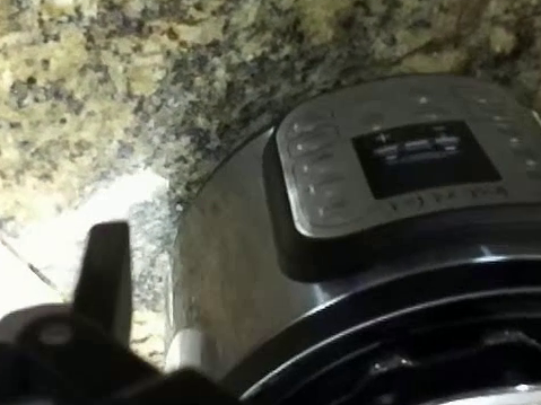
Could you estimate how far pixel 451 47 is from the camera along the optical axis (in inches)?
16.75

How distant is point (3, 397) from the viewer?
0.109 metres

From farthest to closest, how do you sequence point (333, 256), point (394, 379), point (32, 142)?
point (32, 142), point (333, 256), point (394, 379)

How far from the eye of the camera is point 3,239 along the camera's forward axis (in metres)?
0.460

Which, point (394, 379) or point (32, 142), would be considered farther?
point (32, 142)

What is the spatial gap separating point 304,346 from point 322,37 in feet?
0.641

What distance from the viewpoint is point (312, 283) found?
0.282m

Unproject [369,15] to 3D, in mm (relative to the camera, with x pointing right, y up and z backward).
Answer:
(48, 93, -411)

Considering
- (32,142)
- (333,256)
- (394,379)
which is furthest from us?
(32,142)

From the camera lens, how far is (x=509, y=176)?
29.3 centimetres

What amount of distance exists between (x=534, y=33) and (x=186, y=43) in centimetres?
17.5

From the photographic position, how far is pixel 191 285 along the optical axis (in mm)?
365

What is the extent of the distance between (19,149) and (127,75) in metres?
0.072

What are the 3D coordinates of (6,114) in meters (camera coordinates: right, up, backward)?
(-0.137, 0.046, -0.418)

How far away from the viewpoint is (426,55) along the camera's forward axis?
1.399ft

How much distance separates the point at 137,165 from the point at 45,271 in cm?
9.0

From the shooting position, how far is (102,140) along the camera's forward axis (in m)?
0.432

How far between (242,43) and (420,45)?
0.090 m

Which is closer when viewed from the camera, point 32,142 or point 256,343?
point 256,343

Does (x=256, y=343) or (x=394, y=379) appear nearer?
(x=394, y=379)

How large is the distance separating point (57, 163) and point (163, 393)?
1.177 feet

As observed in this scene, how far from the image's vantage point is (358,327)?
26.3cm

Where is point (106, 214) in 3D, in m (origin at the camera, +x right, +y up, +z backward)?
(-0.092, -0.007, -0.457)
